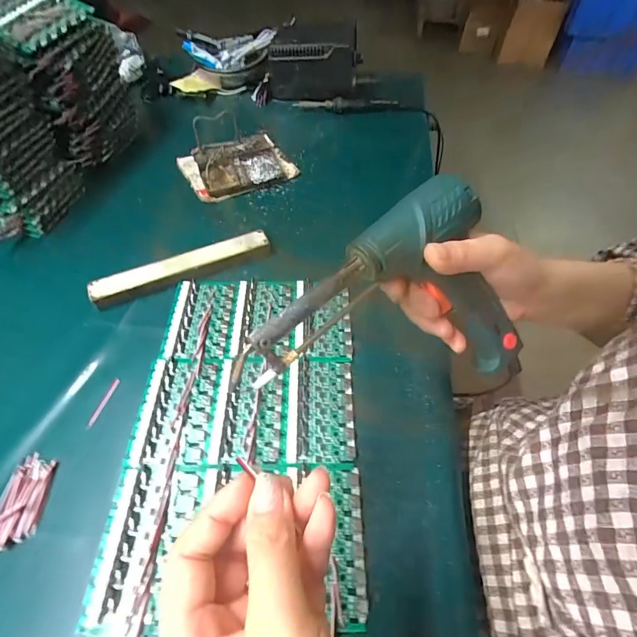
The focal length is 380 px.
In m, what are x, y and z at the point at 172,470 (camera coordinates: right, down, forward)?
(-0.118, 0.123, 0.309)

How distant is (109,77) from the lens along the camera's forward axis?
1.767 feet

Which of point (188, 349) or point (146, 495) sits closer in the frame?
point (146, 495)

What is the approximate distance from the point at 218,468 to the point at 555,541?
0.233 meters

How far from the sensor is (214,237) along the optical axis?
491 mm

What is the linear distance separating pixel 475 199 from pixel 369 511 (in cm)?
23.7

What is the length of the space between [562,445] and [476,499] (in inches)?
4.85

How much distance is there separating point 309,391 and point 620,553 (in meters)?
0.231

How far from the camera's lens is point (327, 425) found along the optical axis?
332 mm

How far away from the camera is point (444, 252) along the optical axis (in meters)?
0.228

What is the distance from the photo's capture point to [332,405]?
0.343 metres

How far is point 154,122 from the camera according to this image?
2.053 feet

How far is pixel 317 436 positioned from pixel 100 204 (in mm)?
445

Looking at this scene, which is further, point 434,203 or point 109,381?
point 109,381

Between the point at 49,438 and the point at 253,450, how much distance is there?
0.574 ft

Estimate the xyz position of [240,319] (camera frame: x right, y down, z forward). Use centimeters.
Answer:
(-8.1, 0.1, 39.4)

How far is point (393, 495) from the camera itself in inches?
11.96

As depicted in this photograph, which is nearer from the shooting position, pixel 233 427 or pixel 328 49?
pixel 233 427

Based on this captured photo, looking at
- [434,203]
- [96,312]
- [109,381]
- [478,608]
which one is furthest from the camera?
[96,312]

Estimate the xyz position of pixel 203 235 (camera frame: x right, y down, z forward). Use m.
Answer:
(-0.149, -0.107, 0.494)

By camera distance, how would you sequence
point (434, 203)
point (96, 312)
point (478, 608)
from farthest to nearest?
point (96, 312), point (478, 608), point (434, 203)

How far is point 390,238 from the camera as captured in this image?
233mm

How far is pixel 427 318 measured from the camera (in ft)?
0.865
